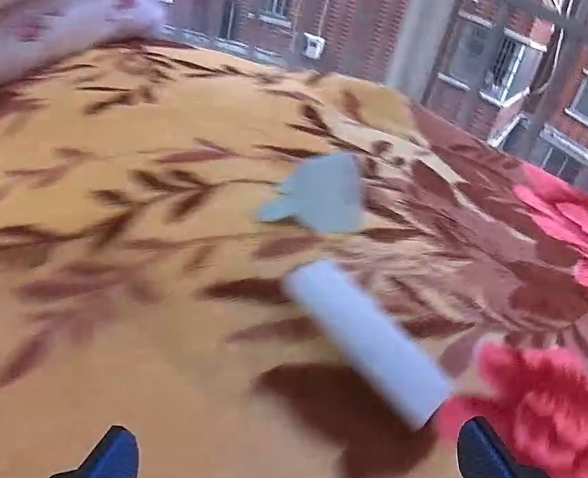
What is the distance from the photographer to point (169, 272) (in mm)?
276

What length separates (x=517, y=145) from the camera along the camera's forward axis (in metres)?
0.591

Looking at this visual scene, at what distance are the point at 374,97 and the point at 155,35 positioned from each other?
1.369 feet

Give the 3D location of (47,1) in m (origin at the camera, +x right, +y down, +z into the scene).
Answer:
(-0.345, -0.359, 0.470)

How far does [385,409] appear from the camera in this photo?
0.225 meters

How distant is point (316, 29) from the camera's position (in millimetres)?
699

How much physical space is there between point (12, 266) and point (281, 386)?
20.0 centimetres

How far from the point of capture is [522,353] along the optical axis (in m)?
0.269

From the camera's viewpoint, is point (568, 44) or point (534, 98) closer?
point (568, 44)

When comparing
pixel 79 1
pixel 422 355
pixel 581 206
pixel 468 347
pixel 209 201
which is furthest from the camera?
pixel 79 1

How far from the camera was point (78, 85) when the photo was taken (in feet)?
1.548

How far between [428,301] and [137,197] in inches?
9.18

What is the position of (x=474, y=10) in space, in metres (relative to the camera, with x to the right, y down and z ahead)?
(0.265, -0.358, 0.542)

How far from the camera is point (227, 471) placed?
0.181m

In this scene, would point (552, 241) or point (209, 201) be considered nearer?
point (209, 201)

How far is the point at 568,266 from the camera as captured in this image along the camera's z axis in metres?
0.362

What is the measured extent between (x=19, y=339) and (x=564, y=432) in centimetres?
34.8

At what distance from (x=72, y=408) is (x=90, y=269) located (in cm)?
10.8

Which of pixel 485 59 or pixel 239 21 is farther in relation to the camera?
pixel 239 21

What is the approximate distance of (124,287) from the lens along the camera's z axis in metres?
0.261

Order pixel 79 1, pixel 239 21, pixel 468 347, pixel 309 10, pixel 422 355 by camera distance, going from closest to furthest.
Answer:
1. pixel 422 355
2. pixel 468 347
3. pixel 79 1
4. pixel 309 10
5. pixel 239 21

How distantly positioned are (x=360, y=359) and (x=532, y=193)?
1.187 ft

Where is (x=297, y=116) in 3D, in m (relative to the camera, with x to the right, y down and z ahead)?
(0.004, -0.142, 0.481)
